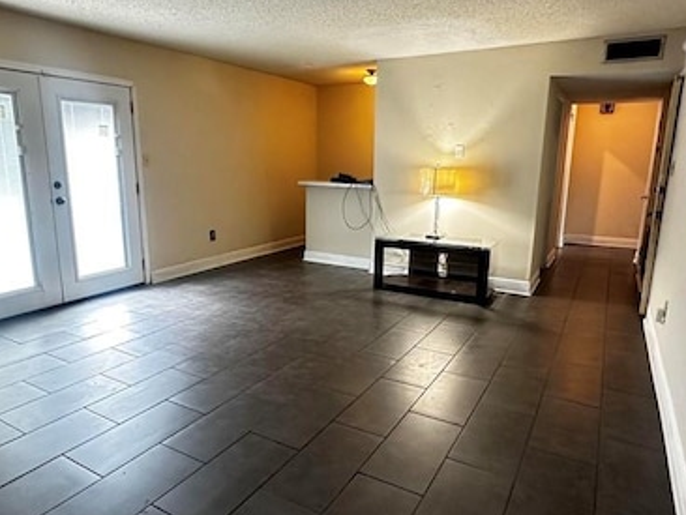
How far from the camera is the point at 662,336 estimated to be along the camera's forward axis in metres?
3.16

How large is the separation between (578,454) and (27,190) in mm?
4372

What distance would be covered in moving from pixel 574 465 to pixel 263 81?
5.73 meters

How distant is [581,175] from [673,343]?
5.59m

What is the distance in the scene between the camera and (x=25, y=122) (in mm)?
3842

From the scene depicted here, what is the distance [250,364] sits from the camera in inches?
124

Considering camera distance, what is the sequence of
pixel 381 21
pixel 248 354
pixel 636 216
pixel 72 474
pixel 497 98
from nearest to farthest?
1. pixel 72 474
2. pixel 248 354
3. pixel 381 21
4. pixel 497 98
5. pixel 636 216

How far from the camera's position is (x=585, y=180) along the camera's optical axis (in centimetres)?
766

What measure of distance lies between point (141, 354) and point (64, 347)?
62 centimetres

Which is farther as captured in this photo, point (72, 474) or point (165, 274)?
point (165, 274)

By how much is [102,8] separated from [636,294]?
5.56 metres

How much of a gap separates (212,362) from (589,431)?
2.26 meters

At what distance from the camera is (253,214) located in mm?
6495

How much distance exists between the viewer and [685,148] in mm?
3327

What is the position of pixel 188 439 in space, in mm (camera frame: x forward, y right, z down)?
(2302, -766, 896)

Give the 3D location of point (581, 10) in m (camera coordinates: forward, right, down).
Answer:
(3.56, 1.74, -1.81)

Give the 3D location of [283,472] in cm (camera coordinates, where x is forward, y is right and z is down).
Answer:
(207, -26, 95)

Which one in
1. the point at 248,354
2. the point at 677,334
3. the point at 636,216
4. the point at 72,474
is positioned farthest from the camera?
the point at 636,216

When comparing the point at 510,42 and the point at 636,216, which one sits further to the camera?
the point at 636,216

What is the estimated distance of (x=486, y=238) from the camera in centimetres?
515

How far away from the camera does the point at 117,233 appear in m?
4.82

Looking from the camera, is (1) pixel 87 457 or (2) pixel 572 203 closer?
(1) pixel 87 457

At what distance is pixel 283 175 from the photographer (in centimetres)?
696
